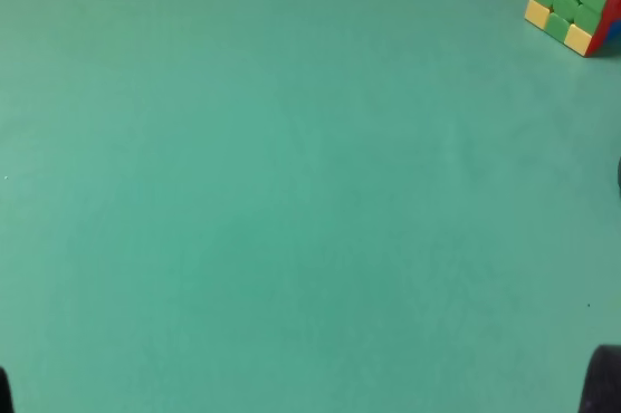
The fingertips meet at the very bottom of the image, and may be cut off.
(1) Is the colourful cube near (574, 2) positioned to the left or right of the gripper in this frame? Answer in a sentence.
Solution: Relative to the end effector, the colourful cube near (574, 2) falls on the right.
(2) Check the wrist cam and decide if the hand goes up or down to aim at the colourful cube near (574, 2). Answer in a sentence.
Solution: Going by the hand-eye camera, the hand must shift toward the colourful cube near (574, 2) up.
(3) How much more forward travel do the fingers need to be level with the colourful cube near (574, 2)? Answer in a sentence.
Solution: Counting only the direction the gripper points, the colourful cube near (574, 2) is ahead of the jaw tips by 37 centimetres.
